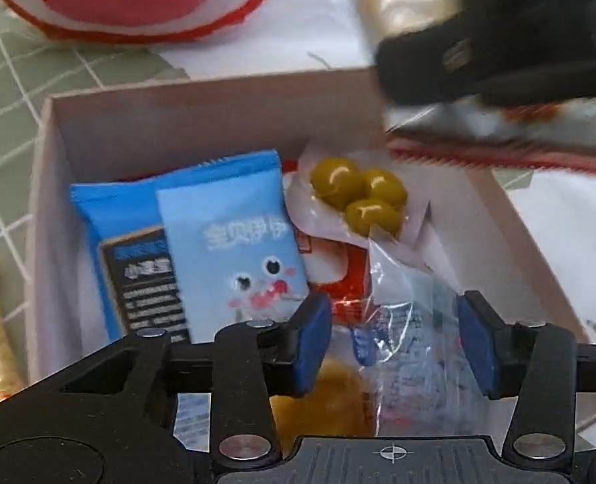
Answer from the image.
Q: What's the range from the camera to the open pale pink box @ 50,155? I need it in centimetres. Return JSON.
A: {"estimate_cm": 19.9}
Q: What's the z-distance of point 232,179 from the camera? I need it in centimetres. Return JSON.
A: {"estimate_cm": 21.1}
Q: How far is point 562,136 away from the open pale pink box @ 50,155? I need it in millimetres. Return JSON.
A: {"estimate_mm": 199}
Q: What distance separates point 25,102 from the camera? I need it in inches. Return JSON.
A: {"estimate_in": 11.5}
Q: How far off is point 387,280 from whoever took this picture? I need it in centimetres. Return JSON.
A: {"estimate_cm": 14.4}
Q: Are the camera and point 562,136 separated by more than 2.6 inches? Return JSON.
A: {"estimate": true}
